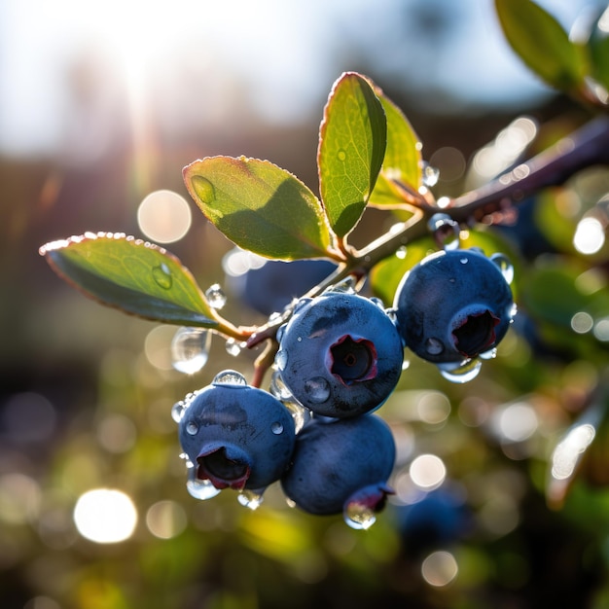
Prompt: i need the depth for the hanging droplet at (190,349)
Response: Approx. 13 cm

Prompt: Determine the length of the blueberry cluster.
Response: Approx. 4 cm

Prompt: Work out how far the blueberry at (340,354) is from the camera's viewpoint.
Response: Approx. 11 cm

Prompt: I'd like the real length of the green leaf at (131,277), please.
Response: Approx. 2 cm

